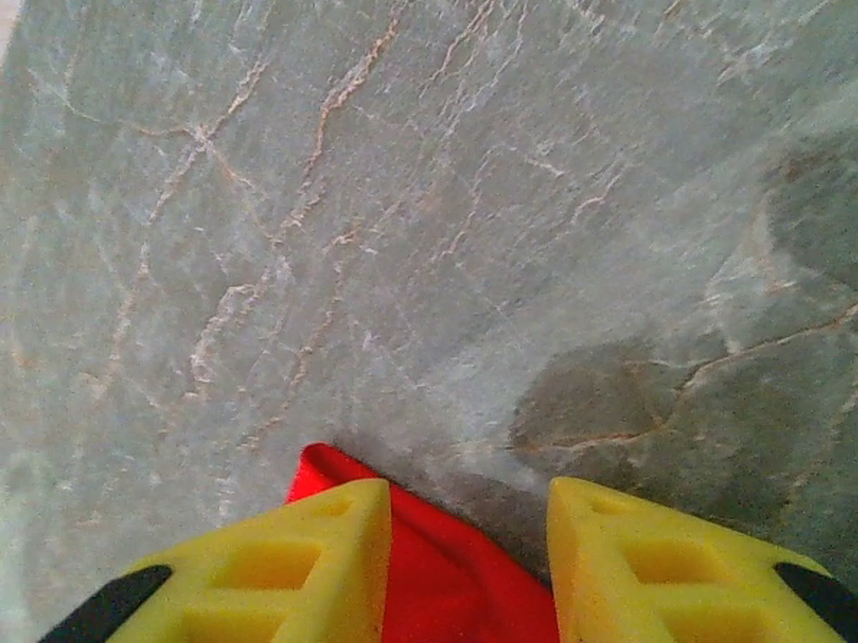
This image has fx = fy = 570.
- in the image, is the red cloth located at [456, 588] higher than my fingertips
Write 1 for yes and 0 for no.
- 0
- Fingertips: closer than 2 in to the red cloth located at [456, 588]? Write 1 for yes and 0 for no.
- 1
